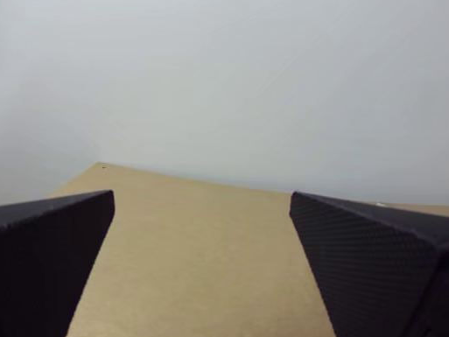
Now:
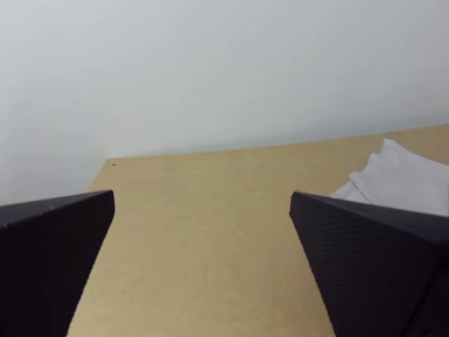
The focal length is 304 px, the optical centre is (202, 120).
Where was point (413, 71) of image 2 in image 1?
[415, 146]
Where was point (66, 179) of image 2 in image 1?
[51, 172]
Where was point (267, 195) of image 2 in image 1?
[253, 228]
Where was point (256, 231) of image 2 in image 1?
[237, 255]
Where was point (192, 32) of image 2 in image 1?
[216, 61]
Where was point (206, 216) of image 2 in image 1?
[189, 232]
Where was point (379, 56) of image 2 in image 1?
[385, 125]
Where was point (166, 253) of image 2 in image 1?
[139, 253]
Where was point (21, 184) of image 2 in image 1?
[5, 164]
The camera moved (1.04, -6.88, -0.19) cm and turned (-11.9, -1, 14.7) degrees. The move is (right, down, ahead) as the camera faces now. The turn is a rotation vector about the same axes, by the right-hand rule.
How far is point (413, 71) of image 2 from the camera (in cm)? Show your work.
Same point in image 1: (415, 146)
Lens distortion: too large to triangulate
Estimated depth ~ 52.1 cm
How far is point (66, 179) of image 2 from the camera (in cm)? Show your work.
Same point in image 1: (51, 172)
Lens distortion: too large to triangulate
Estimated depth ~ 64.5 cm
